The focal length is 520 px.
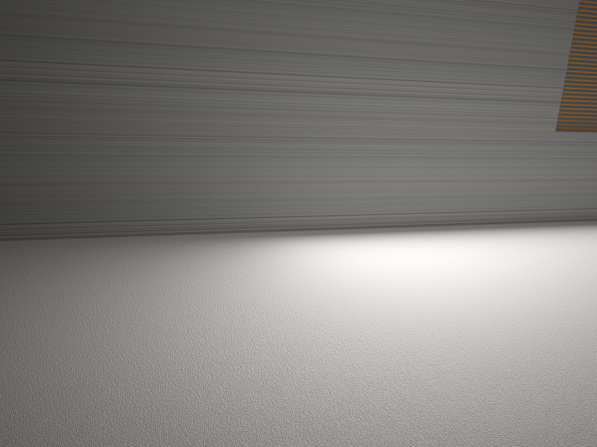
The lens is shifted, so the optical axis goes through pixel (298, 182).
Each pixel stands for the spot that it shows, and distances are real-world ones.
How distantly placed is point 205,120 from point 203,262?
31.8 inches

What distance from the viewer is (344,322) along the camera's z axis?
2.17m

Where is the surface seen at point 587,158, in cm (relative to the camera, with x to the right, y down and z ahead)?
(207, -17, 369)

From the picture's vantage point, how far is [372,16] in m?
3.02

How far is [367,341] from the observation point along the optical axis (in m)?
2.04

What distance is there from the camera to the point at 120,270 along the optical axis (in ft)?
8.31

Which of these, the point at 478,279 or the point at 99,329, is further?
the point at 478,279

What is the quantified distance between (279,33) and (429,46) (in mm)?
945

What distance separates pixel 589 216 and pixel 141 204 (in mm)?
3190

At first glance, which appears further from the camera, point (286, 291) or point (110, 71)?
point (110, 71)

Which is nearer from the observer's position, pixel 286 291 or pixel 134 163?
pixel 286 291

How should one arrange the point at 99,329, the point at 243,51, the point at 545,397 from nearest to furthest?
the point at 545,397 < the point at 99,329 < the point at 243,51

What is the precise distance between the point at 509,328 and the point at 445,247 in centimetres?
94

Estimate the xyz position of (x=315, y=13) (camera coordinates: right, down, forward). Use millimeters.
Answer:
(94, -960, 2929)

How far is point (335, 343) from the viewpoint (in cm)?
201

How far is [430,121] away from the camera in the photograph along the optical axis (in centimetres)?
329

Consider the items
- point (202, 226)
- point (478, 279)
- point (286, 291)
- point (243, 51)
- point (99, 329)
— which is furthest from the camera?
point (202, 226)

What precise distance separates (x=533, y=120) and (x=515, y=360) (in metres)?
2.03

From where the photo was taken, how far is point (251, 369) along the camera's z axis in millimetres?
1816

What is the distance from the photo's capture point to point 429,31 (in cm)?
314

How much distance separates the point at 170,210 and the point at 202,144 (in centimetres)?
43

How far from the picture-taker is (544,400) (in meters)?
1.75

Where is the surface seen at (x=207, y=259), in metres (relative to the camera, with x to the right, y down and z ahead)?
(-0.48, 0.41, 2.72)
